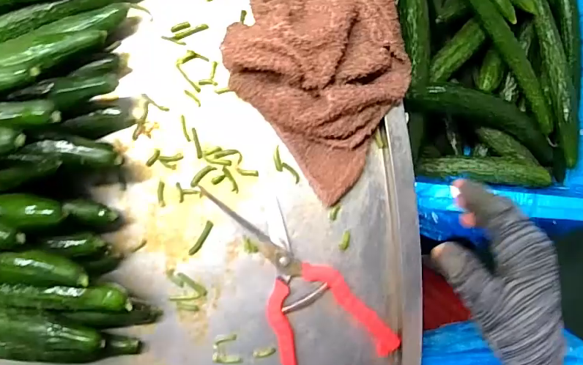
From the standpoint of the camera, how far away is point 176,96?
0.386 metres

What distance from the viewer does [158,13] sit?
0.385 meters

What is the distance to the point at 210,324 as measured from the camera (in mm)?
391

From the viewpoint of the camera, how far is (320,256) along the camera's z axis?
39.4 centimetres

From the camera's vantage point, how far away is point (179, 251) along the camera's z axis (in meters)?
0.388

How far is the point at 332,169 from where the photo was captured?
38.1cm

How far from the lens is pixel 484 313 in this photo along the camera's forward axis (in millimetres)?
271
